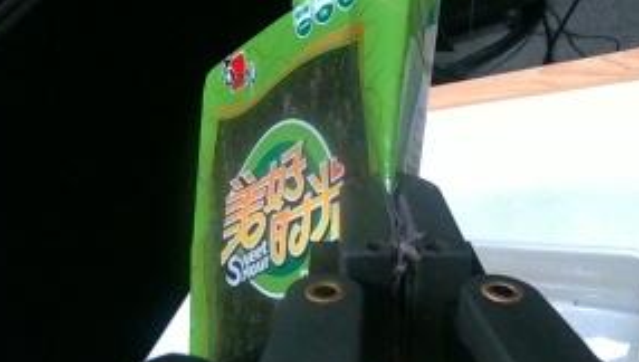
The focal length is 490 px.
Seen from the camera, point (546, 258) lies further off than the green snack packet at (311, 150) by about 13.3 centimeters.
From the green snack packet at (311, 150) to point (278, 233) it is 2.7 centimeters.
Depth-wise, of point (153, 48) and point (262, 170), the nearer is point (262, 170).
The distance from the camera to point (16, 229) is 99.2 centimeters.
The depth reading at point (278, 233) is 14.5 centimeters.
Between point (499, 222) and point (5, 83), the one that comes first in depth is point (499, 222).
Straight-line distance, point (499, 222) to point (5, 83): 102.9 centimeters.
